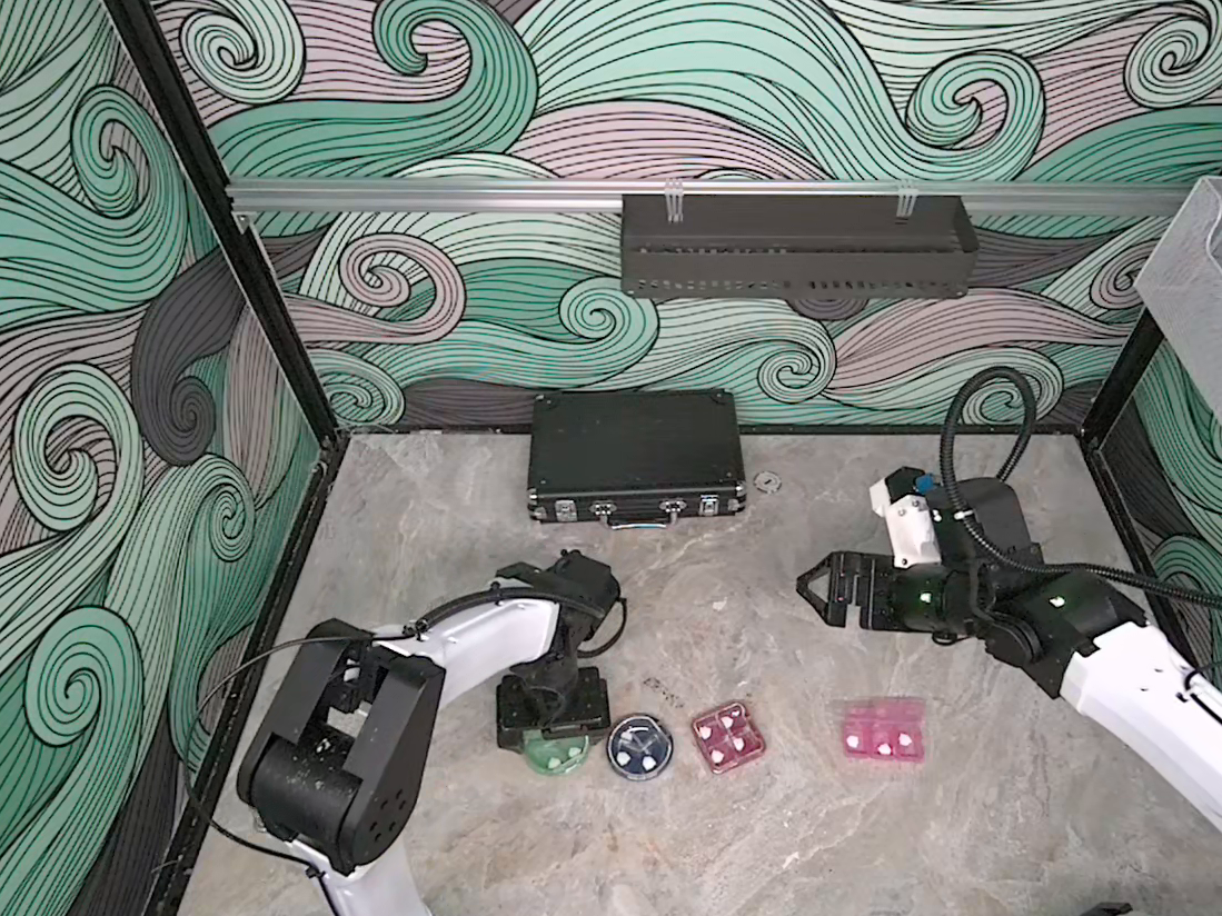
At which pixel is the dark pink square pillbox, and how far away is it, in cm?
(727, 736), 91.0 cm
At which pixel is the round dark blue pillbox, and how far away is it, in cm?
(638, 746), 90.1 cm
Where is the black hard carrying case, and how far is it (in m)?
(651, 461), 1.131 m
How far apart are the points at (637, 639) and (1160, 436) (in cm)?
77.7
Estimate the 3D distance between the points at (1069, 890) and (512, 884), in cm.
56.7
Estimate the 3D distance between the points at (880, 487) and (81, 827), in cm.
82.2
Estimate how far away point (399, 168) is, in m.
0.970
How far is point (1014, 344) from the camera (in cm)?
117.1
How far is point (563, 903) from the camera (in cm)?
81.4
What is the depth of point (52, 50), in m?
0.738
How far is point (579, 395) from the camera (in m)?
1.212
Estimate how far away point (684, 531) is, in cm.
111.5
